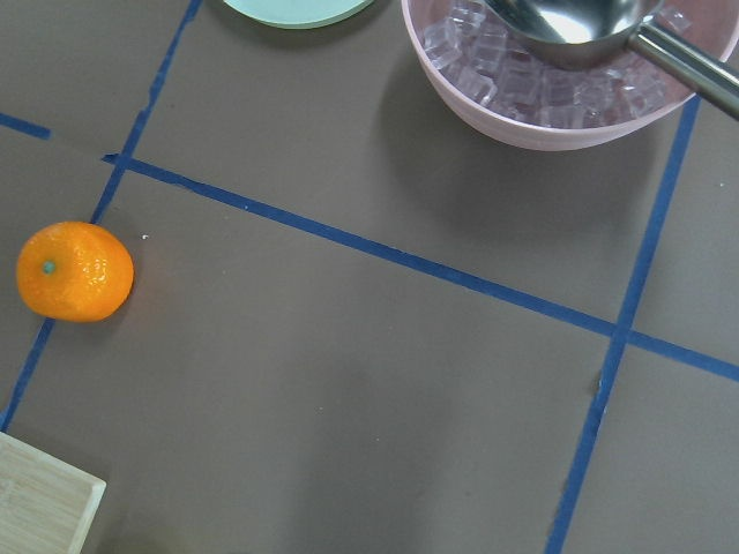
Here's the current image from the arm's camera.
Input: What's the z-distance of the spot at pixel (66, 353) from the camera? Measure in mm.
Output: Maybe 410 millimetres.
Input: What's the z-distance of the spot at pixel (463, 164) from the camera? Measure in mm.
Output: Maybe 401 millimetres.
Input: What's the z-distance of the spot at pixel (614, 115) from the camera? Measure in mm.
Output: Maybe 340 millimetres.
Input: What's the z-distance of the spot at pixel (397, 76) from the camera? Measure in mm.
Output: Maybe 419 millimetres.
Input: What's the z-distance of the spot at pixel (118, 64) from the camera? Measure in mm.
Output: Maybe 448 millimetres.
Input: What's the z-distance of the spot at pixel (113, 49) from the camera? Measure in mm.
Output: Maybe 451 millimetres.
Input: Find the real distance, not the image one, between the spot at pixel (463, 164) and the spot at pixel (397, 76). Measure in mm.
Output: Best guess: 89 millimetres.
